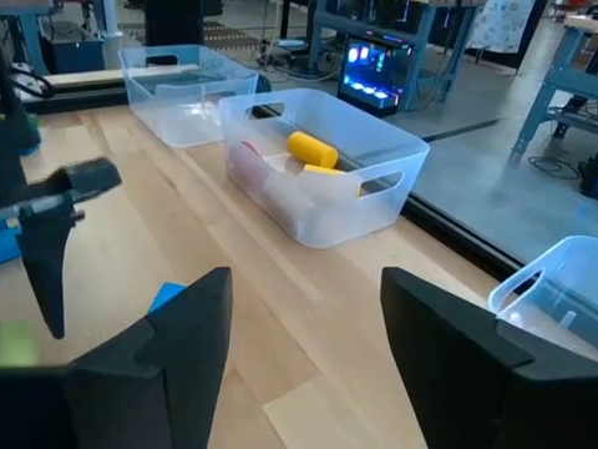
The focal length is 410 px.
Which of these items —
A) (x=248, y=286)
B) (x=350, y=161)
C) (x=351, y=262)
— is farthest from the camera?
(x=350, y=161)

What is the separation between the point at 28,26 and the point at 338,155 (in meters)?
1.761

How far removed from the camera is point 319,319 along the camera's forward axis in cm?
30.7

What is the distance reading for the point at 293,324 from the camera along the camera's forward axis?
0.299 m

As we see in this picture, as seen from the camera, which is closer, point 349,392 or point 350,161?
point 349,392

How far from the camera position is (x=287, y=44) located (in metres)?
4.181

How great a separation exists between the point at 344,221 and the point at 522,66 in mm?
5886

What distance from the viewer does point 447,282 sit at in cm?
36.2

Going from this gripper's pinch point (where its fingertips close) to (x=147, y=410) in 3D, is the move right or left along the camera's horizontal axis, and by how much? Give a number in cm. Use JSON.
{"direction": "left", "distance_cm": 2.1}

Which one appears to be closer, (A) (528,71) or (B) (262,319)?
(B) (262,319)

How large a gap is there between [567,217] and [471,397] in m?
2.696

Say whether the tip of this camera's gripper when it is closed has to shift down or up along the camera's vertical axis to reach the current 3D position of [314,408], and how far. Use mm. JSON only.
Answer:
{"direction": "down", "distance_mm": 94}

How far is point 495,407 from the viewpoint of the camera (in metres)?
0.065

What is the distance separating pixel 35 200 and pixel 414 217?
1.115 ft

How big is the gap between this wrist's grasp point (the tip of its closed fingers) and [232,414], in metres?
0.163

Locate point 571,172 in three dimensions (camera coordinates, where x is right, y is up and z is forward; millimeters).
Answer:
(1823, 348, 2856)

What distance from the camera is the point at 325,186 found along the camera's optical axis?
1.099 feet

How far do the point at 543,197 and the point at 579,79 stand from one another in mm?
895

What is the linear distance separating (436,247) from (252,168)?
0.197m

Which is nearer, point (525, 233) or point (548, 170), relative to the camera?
point (525, 233)

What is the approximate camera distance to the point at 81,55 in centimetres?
210.2

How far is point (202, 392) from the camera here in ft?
0.257

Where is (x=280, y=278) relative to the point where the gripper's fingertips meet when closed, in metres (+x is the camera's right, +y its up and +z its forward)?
(-0.017, -0.027, 0.228)

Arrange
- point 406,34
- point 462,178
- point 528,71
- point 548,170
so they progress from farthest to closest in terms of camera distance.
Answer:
point 528,71 > point 406,34 > point 548,170 > point 462,178

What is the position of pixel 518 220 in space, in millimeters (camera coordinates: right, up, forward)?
(1169, 24, 2252)

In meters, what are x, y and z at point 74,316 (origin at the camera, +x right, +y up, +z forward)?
(-0.162, -0.066, 0.277)

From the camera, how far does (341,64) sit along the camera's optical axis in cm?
362.8
